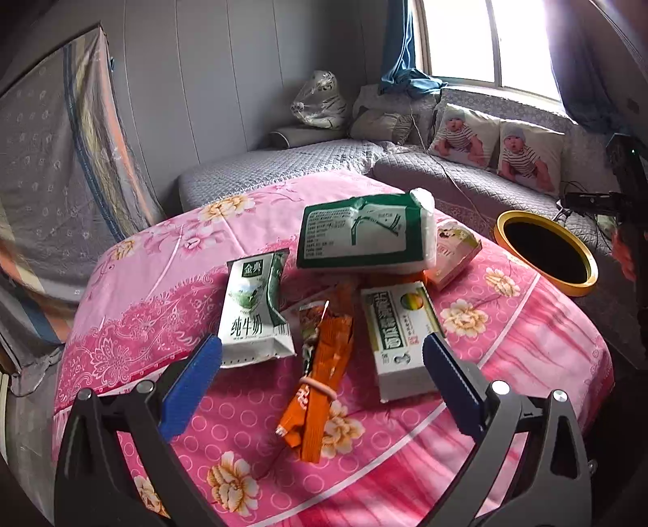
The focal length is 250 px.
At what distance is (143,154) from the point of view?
4.197 feet

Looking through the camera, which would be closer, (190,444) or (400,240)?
(190,444)

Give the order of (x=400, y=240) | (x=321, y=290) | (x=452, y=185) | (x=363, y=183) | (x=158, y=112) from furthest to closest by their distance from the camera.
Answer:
(x=158, y=112)
(x=452, y=185)
(x=363, y=183)
(x=321, y=290)
(x=400, y=240)

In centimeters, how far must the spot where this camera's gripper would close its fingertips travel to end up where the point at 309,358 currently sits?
6.7

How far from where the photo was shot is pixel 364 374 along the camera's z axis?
0.197 meters

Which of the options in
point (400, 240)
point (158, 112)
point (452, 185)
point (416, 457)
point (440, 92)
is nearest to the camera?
point (416, 457)

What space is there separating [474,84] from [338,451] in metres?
2.321

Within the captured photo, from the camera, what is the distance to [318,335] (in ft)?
0.643

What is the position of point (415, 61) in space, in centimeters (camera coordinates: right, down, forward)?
(79.8, -175.6, 152.0)

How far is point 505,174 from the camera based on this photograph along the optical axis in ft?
3.235

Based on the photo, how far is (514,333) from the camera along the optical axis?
0.195m

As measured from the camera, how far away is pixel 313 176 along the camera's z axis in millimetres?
603

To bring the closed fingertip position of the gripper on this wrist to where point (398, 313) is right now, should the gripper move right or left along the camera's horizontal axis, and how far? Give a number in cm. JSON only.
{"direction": "right", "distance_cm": 6.9}

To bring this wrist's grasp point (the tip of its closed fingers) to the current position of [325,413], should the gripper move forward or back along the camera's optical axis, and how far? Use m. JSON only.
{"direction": "forward", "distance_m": 0.027}

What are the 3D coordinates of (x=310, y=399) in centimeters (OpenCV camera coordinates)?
(-1.0, 9.7, 15.8)

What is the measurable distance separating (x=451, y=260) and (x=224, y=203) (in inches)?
18.86

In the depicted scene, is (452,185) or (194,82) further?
(194,82)

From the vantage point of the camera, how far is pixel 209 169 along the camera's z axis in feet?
4.684

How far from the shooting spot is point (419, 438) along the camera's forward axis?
14.2 centimetres

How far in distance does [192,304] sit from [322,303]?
0.180m

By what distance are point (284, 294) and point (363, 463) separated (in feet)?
0.672

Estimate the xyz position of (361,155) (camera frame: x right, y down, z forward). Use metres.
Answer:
(0.214, -0.611, 1.302)

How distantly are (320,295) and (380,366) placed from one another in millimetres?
124

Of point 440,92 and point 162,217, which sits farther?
point 440,92

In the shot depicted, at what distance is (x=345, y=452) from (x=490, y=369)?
14.4 cm

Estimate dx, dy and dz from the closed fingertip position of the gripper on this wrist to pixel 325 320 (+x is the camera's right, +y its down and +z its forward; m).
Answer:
(0.002, 0.013, 0.075)

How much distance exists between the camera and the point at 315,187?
1.777 ft
